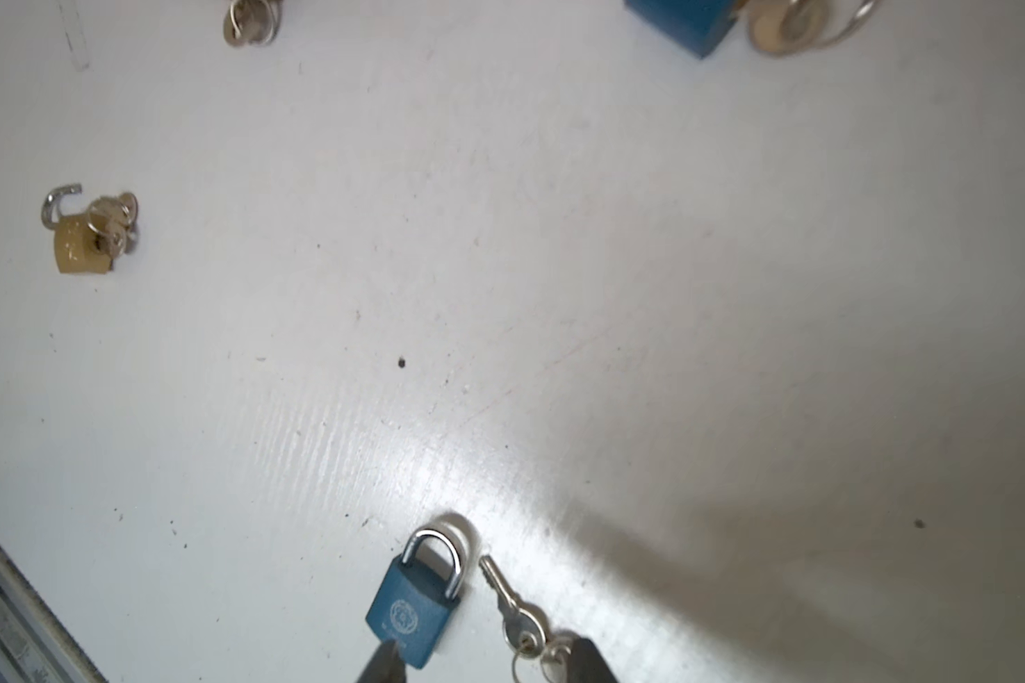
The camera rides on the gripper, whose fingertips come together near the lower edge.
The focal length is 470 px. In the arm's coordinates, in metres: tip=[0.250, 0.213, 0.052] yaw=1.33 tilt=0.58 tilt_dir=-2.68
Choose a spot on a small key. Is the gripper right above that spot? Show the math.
Small key: at (524, 620)
Where the gripper would land: (545, 576)
Offset right in the picture ≈ -0.006 m
Offset up in the picture ≈ -0.013 m
Picture right, in the arm's axes = (cos(yaw), sin(yaw)) = (cos(1.33), sin(1.33)) = (0.238, 0.971)
Picture up, in the arm's axes = (-sin(yaw), cos(yaw)) = (-0.971, 0.238)
Move = offset right · picture right + offset up · picture up = -0.006 · (0.238, 0.971) + (-0.013) · (-0.971, 0.238) = (0.011, -0.009) m
New position = tip + move = (0.250, 0.213) + (0.011, -0.009) = (0.261, 0.204) m
Length of the move = √(0.011² + (-0.009)²) = 0.014 m
Lined up (within 0.02 m)? 0.014 < 0.02, so yes
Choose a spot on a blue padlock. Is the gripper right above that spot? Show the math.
Blue padlock: at (413, 606)
Where the gripper would land: (545, 576)
Offset right in the picture ≈ -0.040 m
Offset up in the picture ≈ -0.011 m
Picture right, in the arm's axes = (cos(yaw), sin(yaw)) = (cos(1.33), sin(1.33)) = (0.238, 0.971)
Picture up, in the arm's axes = (-sin(yaw), cos(yaw)) = (-0.971, 0.238)
Move = offset right · picture right + offset up · picture up = -0.040 · (0.238, 0.971) + (-0.011) · (-0.971, 0.238) = (0.001, -0.041) m
New position = tip + move = (0.250, 0.213) + (0.001, -0.041) = (0.251, 0.172) m
Length of the move = √(0.001² + (-0.041)²) = 0.041 m
Lined up (within 0.02 m)? 0.041 ≥ 0.02, so no
